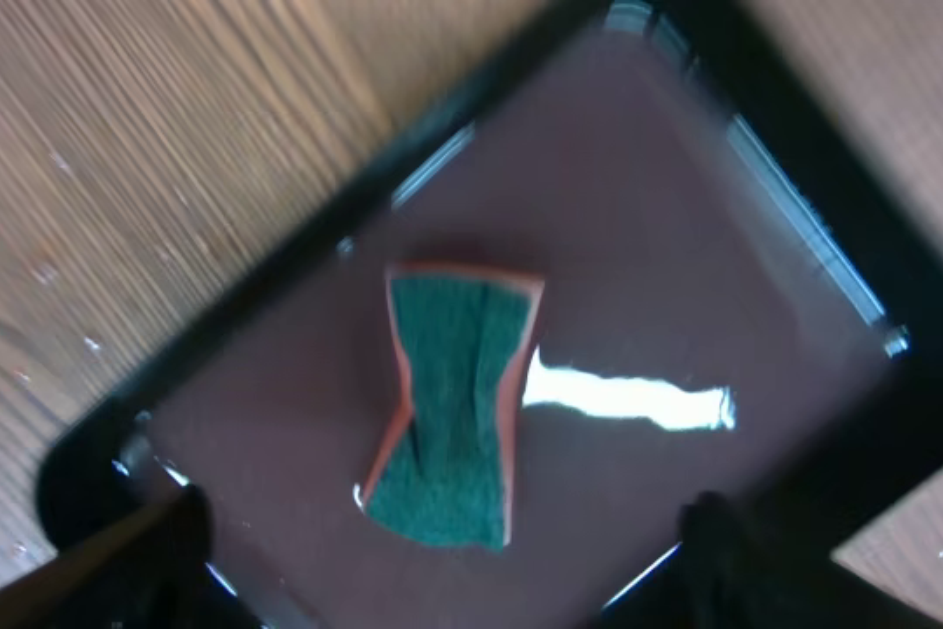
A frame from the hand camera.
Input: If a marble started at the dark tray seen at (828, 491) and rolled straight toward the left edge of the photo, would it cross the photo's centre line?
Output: yes
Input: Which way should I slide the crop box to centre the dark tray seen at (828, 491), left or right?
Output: right
